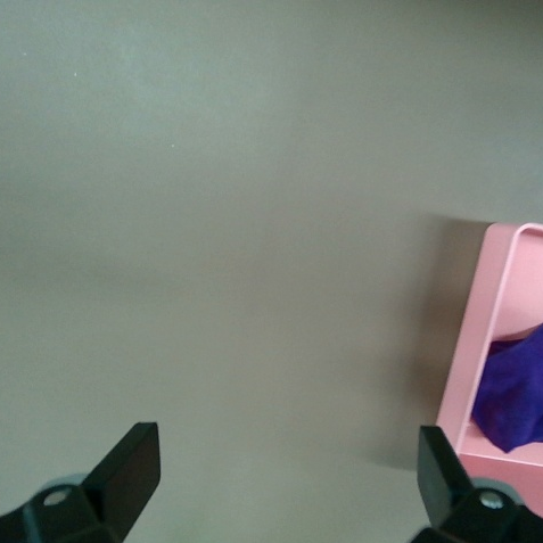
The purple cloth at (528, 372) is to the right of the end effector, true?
Yes
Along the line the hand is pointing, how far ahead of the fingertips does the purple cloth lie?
33.6 cm
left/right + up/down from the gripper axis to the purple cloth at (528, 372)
25.4 cm right, then 9.4 cm down
